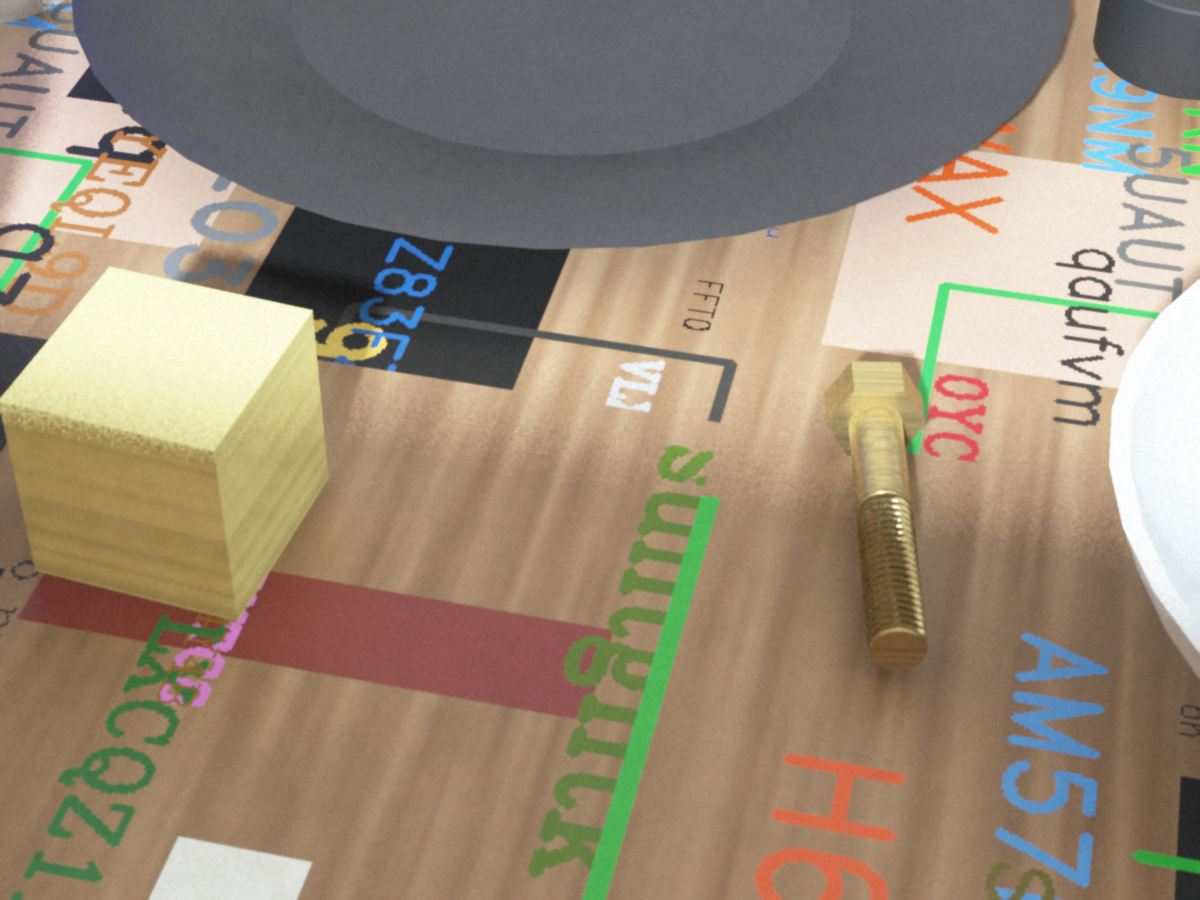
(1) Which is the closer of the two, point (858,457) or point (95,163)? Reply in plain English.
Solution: Of the two, point (858,457) and point (95,163), the one nearest the camera is point (858,457).
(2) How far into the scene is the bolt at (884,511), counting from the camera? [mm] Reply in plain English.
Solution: In this image, the depth of the bolt at (884,511) is roughly 387 millimetres.
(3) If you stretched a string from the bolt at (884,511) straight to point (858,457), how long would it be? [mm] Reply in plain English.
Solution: The 3D distance between the bolt at (884,511) and point (858,457) comes to 16 millimetres.
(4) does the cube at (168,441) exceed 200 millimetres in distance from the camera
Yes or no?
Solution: Yes
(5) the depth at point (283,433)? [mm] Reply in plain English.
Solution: The estimated depth of point (283,433) from the camera is 384 millimetres.
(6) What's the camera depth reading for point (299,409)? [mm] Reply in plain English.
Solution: Point (299,409) has a depth from the camera of 389 millimetres.
